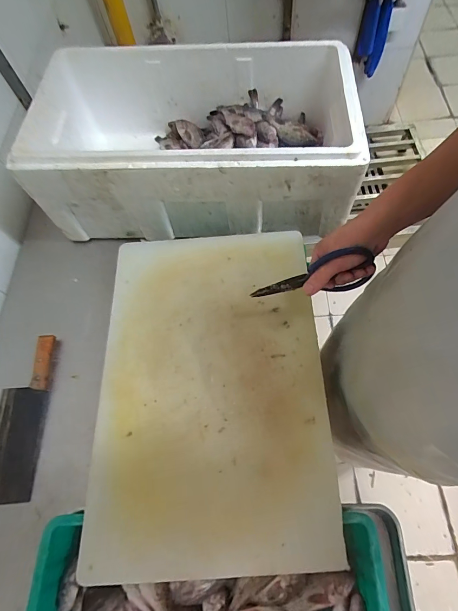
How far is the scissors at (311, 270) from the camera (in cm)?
55.1
